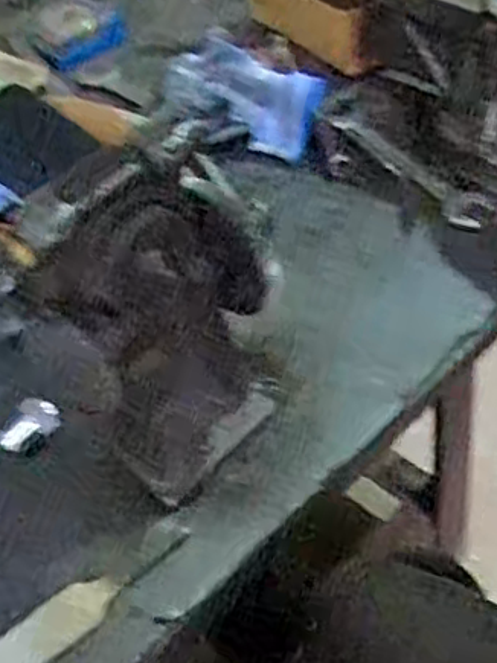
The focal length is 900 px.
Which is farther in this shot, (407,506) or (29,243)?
(407,506)

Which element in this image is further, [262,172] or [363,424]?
[262,172]

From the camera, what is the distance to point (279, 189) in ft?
2.12

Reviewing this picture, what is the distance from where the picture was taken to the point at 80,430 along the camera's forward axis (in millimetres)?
499

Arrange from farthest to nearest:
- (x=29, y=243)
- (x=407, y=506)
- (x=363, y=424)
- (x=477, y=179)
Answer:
(x=407, y=506) → (x=477, y=179) → (x=363, y=424) → (x=29, y=243)

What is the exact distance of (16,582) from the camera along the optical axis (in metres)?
0.45

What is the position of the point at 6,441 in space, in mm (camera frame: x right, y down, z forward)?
(-130, 59, 500)

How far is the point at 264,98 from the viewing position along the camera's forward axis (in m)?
0.68

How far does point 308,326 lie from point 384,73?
26.5 cm

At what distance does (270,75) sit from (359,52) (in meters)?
0.08

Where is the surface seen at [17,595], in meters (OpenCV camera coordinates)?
(-0.111, 0.127, 0.448)

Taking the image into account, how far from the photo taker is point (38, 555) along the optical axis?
46.2 centimetres

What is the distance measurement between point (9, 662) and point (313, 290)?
0.916 ft

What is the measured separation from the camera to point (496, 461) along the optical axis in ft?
3.61

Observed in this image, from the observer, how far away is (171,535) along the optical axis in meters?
0.46

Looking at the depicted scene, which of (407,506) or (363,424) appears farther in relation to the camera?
(407,506)

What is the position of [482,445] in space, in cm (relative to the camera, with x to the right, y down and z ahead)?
(28.6, 14.0, 109.5)

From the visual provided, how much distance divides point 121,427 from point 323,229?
22.2 cm

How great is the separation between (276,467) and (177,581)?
8.0 cm

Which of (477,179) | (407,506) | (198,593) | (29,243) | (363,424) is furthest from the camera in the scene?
(407,506)

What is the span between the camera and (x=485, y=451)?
43.16 inches

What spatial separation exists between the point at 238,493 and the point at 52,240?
0.18 meters

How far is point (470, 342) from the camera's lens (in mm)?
539
